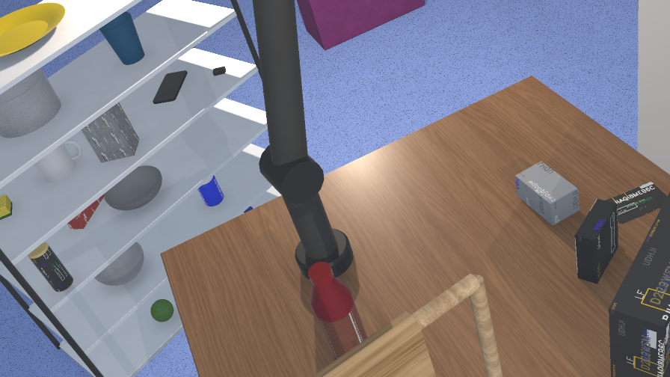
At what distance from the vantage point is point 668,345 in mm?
744

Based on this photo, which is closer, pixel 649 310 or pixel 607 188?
pixel 649 310

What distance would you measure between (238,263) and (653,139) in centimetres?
95.0

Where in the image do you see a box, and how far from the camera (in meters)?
[597, 241], 0.956 meters

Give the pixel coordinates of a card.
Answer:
(638, 202)

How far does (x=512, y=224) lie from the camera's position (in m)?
1.13

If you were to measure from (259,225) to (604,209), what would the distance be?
1.900 feet

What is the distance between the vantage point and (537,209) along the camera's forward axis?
112.7cm

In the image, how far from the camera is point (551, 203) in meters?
1.08

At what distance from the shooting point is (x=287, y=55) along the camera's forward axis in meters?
0.93

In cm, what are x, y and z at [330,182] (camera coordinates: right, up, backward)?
(-0.9, 1.0, -131.9)

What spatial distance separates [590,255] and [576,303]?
0.229 ft

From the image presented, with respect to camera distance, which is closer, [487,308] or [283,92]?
[487,308]

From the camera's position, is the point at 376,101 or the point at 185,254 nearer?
the point at 185,254

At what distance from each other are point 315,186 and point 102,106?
0.91 meters

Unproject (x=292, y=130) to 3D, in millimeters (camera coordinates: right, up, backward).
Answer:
(-58, 78, -985)

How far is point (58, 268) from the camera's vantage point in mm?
1801

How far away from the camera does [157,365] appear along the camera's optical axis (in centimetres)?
206.5

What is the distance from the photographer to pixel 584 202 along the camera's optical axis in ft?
3.69

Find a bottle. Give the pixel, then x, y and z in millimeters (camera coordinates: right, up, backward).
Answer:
[335,310], at (0, -156, -932)
